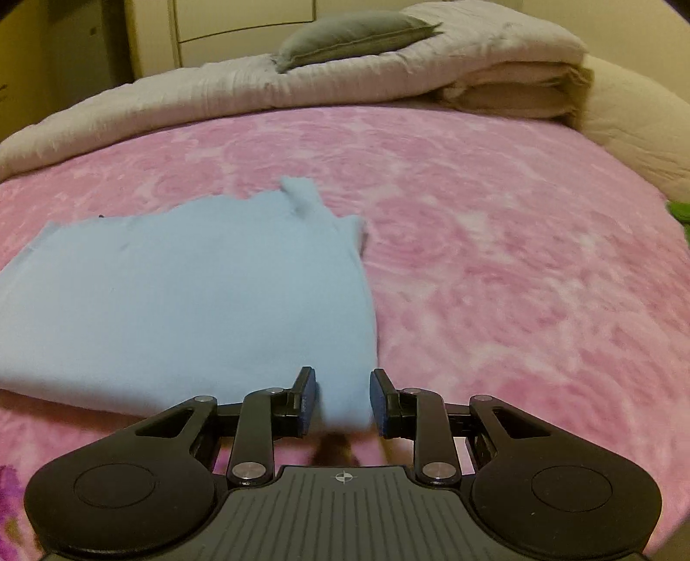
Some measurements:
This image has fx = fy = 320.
Question: The spot at 111,480 and the spot at 221,422: distance, in centimetres?
Answer: 4.1

Question: The spot at 459,75 and the spot at 141,410: distance, in centimetres?
Answer: 75.2

Question: The spot at 411,230 and the spot at 80,434: distance, in centimetres?
Answer: 31.3

Question: Estimate depth: the spot at 141,410. [centimetres]
Answer: 11.9

Question: Estimate the camera's range to the spot at 491,241. [centimetres]
Answer: 28.7

